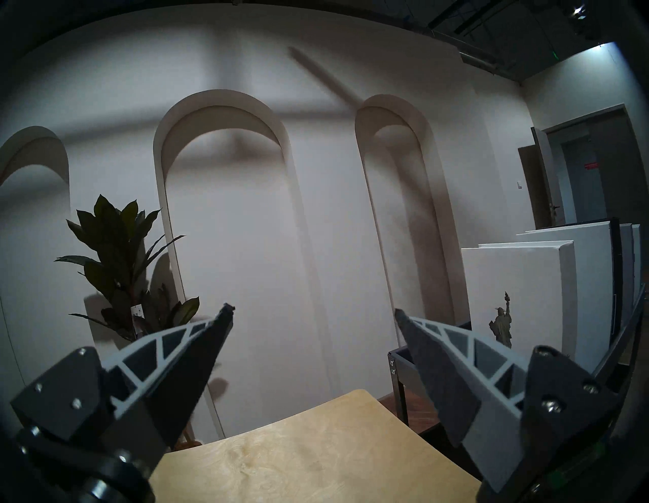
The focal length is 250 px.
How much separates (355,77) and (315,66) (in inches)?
12.49

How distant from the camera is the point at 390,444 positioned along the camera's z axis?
0.41 meters

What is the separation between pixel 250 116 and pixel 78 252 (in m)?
1.36

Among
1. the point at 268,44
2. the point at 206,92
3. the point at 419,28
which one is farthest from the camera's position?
the point at 419,28

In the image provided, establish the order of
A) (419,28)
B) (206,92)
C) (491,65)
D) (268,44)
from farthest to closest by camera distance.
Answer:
(491,65) → (419,28) → (268,44) → (206,92)

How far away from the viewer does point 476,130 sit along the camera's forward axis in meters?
2.20

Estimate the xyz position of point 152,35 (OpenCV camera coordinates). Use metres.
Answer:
(-1.075, -1.387, 1.232)

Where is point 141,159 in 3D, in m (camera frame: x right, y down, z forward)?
(-0.959, -0.491, 1.214)

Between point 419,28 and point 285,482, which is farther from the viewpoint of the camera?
point 419,28

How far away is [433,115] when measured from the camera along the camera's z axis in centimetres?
200.0

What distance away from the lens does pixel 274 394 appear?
1580 millimetres

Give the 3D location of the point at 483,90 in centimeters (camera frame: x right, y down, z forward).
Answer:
(209.0, -200.8, 268.0)

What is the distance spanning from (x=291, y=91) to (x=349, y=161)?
60.8cm

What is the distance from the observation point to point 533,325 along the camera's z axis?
0.925 feet

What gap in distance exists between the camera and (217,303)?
4.926 feet

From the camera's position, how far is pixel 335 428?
48.7cm

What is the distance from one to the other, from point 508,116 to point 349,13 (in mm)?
2529

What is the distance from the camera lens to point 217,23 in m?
1.39

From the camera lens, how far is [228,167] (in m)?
1.57

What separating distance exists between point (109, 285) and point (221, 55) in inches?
59.00

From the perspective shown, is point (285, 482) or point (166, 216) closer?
point (285, 482)

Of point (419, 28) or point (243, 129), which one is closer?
point (243, 129)

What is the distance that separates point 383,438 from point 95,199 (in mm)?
1597
